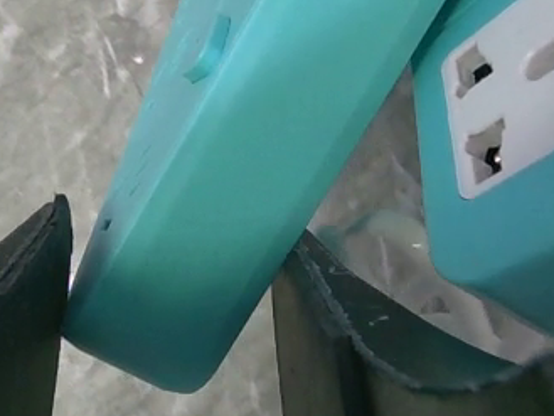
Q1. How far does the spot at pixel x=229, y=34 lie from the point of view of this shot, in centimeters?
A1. about 12.0 cm

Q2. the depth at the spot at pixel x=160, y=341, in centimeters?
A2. about 13.1 cm

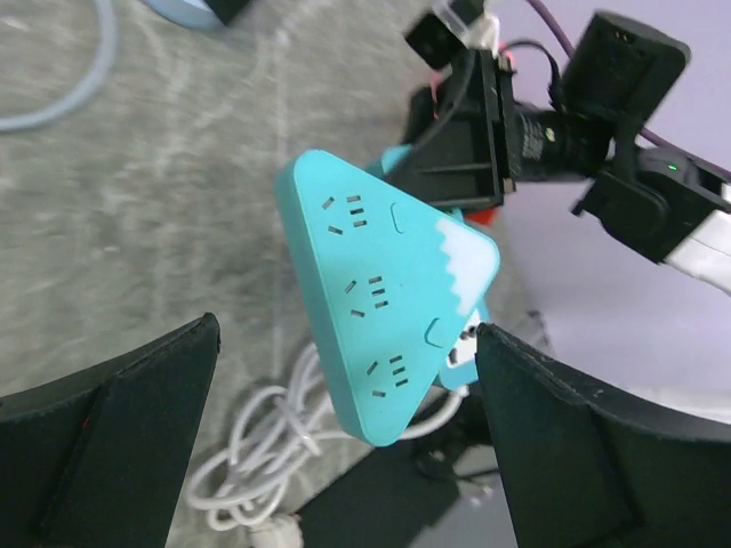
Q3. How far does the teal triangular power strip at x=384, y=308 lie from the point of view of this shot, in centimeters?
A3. about 23.1 cm

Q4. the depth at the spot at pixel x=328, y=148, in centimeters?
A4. about 48.0 cm

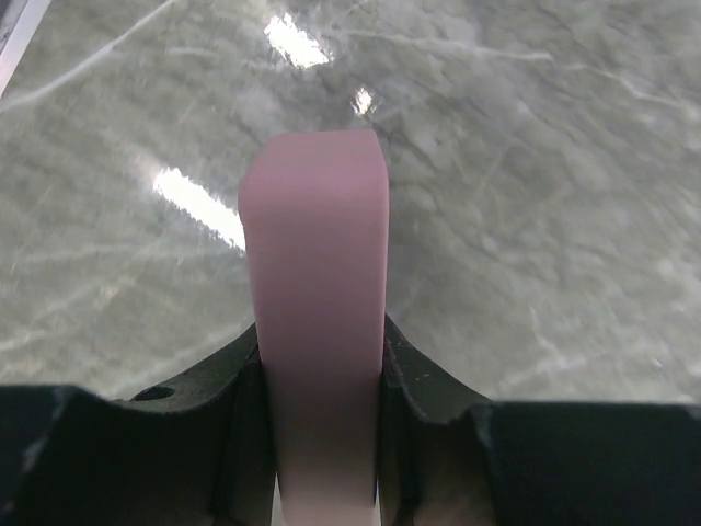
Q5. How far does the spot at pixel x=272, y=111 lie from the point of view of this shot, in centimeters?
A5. about 17.4 cm

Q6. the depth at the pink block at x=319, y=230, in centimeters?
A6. about 7.6 cm

